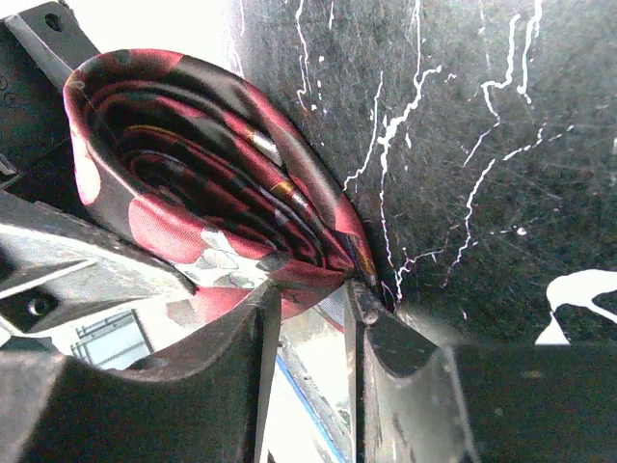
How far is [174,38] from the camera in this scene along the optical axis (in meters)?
0.220

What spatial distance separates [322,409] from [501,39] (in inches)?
10.34

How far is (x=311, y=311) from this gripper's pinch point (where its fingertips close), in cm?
6.4

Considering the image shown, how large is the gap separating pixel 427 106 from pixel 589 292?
4.8 cm

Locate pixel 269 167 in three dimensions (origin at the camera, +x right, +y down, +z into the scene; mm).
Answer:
(-13, -22, 146)

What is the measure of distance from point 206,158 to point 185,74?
0.031 metres

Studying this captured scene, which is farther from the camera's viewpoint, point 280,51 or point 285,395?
point 285,395

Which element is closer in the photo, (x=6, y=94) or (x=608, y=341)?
(x=608, y=341)

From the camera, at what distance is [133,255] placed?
0.470ft

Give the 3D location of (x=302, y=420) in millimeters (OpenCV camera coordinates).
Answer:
(-5, 160, 352)

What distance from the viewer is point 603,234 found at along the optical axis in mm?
65

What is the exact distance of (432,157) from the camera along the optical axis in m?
0.093

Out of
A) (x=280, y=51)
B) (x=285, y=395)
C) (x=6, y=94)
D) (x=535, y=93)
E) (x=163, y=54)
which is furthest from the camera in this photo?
(x=285, y=395)

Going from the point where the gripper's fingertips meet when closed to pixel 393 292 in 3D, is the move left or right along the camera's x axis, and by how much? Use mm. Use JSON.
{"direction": "right", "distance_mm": 27}

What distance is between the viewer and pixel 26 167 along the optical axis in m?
0.181

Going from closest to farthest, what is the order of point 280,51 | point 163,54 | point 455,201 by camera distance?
point 455,201
point 280,51
point 163,54

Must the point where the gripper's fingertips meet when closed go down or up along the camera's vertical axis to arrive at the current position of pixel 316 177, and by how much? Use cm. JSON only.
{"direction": "up", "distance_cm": 3.6}

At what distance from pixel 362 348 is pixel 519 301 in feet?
0.120

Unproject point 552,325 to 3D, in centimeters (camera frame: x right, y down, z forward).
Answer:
(5.0, 1.9, 8.2)

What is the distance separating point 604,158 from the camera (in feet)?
0.199

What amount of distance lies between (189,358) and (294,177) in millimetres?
80

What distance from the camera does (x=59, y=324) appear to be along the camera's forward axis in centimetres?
17.2

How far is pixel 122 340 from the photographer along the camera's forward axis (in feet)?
7.434

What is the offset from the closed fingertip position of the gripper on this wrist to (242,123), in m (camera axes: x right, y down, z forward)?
(-0.024, -0.057, 0.001)

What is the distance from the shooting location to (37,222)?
143 mm

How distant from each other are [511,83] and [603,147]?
0.018 m
